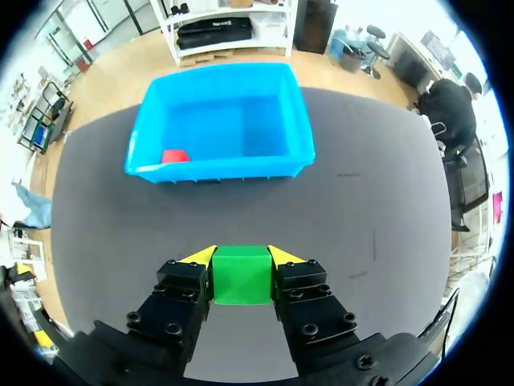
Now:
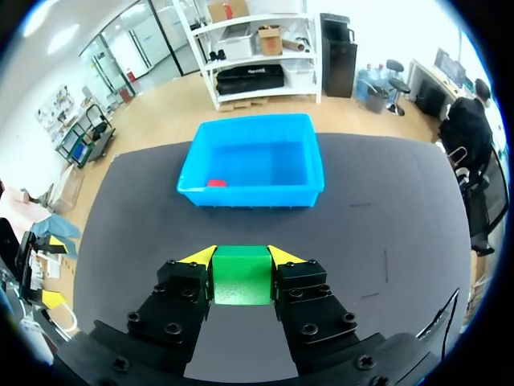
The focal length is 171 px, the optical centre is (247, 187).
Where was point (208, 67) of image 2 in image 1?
[169, 21]
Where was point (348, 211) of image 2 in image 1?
[334, 181]
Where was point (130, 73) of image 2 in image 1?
[87, 41]
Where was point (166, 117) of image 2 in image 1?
[124, 80]
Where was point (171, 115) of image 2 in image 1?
[129, 76]
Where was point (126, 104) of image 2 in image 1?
[83, 73]
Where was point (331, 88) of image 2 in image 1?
[303, 43]
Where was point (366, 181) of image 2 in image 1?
[353, 147]
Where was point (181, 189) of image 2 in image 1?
[130, 169]
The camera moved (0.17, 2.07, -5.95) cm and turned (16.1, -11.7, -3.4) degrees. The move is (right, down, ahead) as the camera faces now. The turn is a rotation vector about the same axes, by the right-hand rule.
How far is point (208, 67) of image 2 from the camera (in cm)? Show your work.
Same point in image 1: (169, 21)
Lens distortion: too large to triangulate
Depth ≈ 127.7 cm
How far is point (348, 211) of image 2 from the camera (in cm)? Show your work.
Same point in image 1: (334, 181)
Lens distortion: too large to triangulate
Depth ≈ 25.6 cm
